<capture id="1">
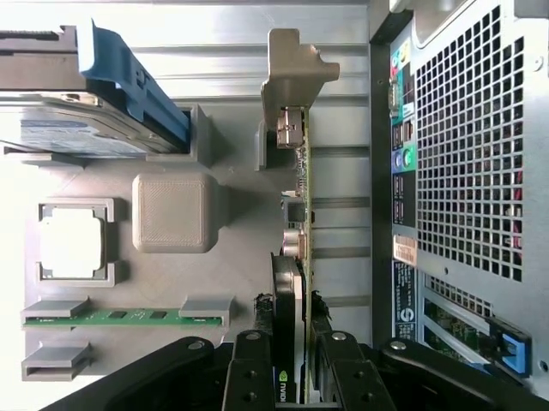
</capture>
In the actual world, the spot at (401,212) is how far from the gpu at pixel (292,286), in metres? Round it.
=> 0.13 m
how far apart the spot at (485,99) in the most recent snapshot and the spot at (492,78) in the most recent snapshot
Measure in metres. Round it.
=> 0.01 m
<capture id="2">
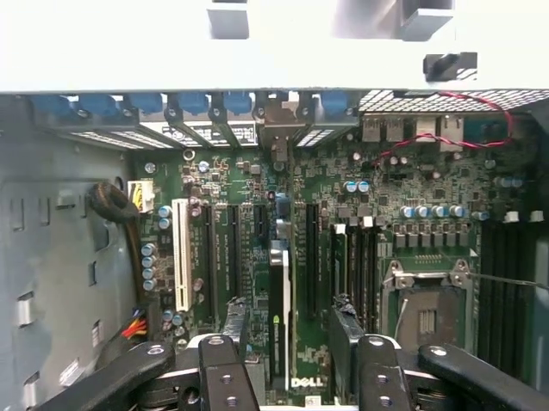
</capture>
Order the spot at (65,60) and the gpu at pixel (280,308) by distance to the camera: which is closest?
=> The spot at (65,60)
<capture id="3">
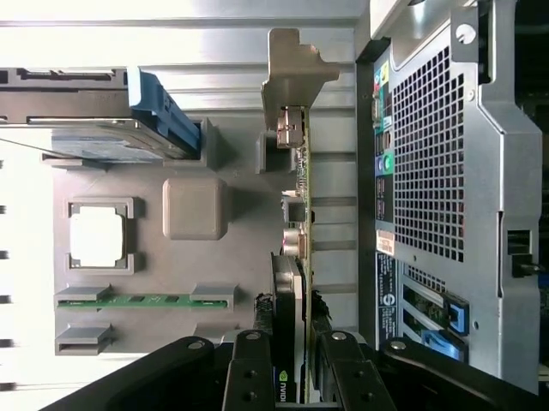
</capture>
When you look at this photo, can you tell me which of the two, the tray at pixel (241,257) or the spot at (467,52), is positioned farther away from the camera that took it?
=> The tray at pixel (241,257)
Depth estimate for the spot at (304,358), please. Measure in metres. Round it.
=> 0.13 m
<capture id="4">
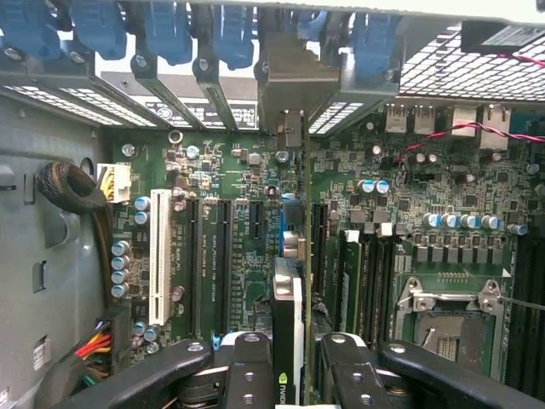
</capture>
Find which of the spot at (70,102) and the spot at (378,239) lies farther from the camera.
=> The spot at (378,239)
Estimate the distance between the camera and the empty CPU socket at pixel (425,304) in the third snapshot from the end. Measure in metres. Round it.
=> 0.28 m
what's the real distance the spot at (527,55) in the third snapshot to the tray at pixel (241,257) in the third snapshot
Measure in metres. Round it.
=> 0.30 m
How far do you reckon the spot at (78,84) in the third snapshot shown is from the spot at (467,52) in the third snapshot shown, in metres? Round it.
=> 0.17 m
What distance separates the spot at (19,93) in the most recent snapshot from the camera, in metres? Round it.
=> 0.13 m
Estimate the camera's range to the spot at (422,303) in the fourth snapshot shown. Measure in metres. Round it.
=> 0.23 m
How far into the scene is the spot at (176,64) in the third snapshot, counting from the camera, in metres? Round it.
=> 0.30 m
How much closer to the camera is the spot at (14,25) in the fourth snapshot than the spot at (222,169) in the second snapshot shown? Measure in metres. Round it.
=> 0.17 m
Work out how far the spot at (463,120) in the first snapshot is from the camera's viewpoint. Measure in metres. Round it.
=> 0.16 m
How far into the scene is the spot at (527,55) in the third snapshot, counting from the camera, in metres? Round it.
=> 0.28 m
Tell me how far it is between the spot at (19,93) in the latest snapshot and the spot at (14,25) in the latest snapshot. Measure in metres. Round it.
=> 0.04 m
